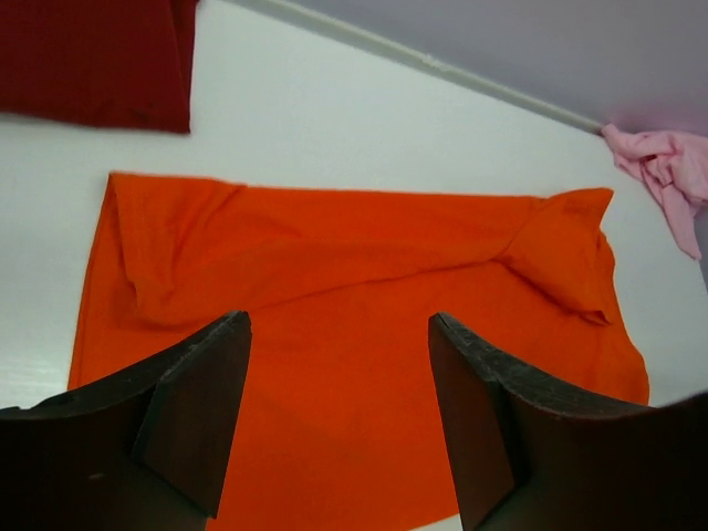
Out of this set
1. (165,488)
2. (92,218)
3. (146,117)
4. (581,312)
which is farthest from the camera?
(581,312)

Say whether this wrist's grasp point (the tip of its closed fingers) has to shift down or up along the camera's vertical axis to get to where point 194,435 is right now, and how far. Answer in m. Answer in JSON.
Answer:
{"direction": "down", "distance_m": 0.021}

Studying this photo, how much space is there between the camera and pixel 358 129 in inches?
18.67

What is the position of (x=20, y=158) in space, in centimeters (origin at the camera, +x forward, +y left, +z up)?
(32.5, 25.5, 8.6)

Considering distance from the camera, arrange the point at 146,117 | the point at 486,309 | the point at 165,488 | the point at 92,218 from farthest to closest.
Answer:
the point at 486,309 → the point at 146,117 → the point at 92,218 → the point at 165,488

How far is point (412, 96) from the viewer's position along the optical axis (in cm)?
52.5

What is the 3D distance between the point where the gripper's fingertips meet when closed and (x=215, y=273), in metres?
0.232

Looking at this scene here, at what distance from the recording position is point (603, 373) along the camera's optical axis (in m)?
0.510

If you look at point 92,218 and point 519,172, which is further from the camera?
point 519,172

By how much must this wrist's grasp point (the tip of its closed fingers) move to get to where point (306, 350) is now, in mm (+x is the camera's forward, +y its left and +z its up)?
(222, 37, -51)

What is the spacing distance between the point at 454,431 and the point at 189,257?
0.955ft

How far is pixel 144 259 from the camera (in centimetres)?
33.1

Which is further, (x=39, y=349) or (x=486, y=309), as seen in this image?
(x=486, y=309)

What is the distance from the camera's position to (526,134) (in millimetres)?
599

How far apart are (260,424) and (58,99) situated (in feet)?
0.970

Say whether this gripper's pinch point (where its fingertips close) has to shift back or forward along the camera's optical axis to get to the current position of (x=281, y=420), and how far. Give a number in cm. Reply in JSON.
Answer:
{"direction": "forward", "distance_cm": 19.4}

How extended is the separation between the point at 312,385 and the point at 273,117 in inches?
10.35

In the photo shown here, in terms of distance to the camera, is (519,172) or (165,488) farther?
(519,172)

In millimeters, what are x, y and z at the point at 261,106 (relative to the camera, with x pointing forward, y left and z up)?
(430, 95, 165)

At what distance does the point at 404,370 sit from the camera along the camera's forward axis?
0.404m

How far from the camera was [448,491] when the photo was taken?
15.08 inches

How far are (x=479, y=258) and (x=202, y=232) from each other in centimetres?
28.9

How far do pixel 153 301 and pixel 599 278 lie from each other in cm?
51.6

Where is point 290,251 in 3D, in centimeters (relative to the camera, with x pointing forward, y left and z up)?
(38.7, 5.9, 1.8)

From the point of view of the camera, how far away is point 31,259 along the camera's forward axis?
1.011 ft

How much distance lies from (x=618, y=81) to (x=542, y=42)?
0.151m

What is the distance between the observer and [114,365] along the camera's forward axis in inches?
12.07
